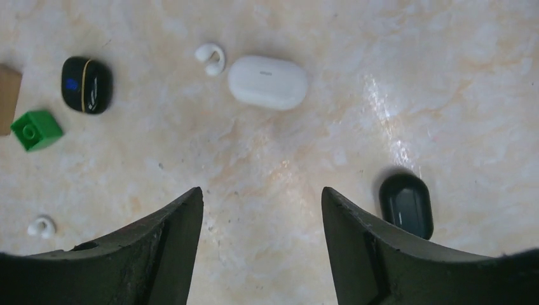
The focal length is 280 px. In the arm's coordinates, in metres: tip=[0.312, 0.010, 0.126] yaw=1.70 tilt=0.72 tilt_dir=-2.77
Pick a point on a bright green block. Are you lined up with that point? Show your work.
Bright green block: pixel (36, 129)
Where the gripper would land, going straight down: (289, 156)
Error right in the image ≈ -0.256 m
Error up in the image ≈ 0.020 m
Image right, in the arm's axes = (cos(yaw), sin(yaw)) = (cos(1.70), sin(1.70)) = (-0.129, 0.992)
Image up, in the arm's axes = (-sin(yaw), cos(yaw)) = (-0.992, -0.129)
Move = error right × image right + error up × image up = -0.256 × (-0.129, 0.992) + 0.020 × (-0.992, -0.129) = (0.013, -0.257) m
Target = tip + move = (0.312, 0.010) + (0.013, -0.257) = (0.325, -0.247) m
Distance to move = √(0.013² + (-0.257)²) = 0.257 m
Lined up (within 0.02 m)? 0.257 ≥ 0.02, so no
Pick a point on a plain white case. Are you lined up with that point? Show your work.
Plain white case: pixel (267, 82)
Where the gripper would land, going straight down: (289, 156)
Error right in the image ≈ -0.016 m
Error up in the image ≈ 0.064 m
Image right, in the arm's axes = (cos(yaw), sin(yaw)) = (cos(1.70), sin(1.70)) = (-0.129, 0.992)
Image up, in the arm's axes = (-sin(yaw), cos(yaw)) = (-0.992, -0.129)
Move = error right × image right + error up × image up = -0.016 × (-0.129, 0.992) + 0.064 × (-0.992, -0.129) = (-0.061, -0.024) m
Target = tip + move = (0.312, 0.010) + (-0.061, -0.024) = (0.251, -0.014) m
Distance to move = √((-0.061)² + (-0.024)²) = 0.066 m
Lined up (within 0.02 m)? 0.066 ≥ 0.02, so no
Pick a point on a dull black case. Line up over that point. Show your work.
Dull black case: pixel (406, 204)
Where the gripper would land, going straight down: (289, 156)
Error right in the image ≈ 0.101 m
Error up in the image ≈ -0.033 m
Image right, in the arm's axes = (cos(yaw), sin(yaw)) = (cos(1.70), sin(1.70)) = (-0.129, 0.992)
Image up, in the arm's axes = (-sin(yaw), cos(yaw)) = (-0.992, -0.129)
Move = error right × image right + error up × image up = 0.101 × (-0.129, 0.992) + (-0.033) × (-0.992, -0.129) = (0.020, 0.104) m
Target = tip + move = (0.312, 0.010) + (0.020, 0.104) = (0.332, 0.114) m
Distance to move = √(0.020² + 0.104²) = 0.106 m
Lined up to begin with (within 0.02 m)? 0.106 ≥ 0.02, so no
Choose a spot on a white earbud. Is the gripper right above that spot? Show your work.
White earbud: pixel (210, 58)
Where the gripper would land, going straight down: (289, 156)
Error right in the image ≈ -0.072 m
Error up in the image ≈ 0.087 m
Image right, in the arm's axes = (cos(yaw), sin(yaw)) = (cos(1.70), sin(1.70)) = (-0.129, 0.992)
Image up, in the arm's axes = (-sin(yaw), cos(yaw)) = (-0.992, -0.129)
Move = error right × image right + error up × image up = -0.072 × (-0.129, 0.992) + 0.087 × (-0.992, -0.129) = (-0.077, -0.083) m
Target = tip + move = (0.312, 0.010) + (-0.077, -0.083) = (0.235, -0.073) m
Distance to move = √((-0.077)² + (-0.083)²) = 0.113 m
Lined up (within 0.02 m)? 0.113 ≥ 0.02, so no
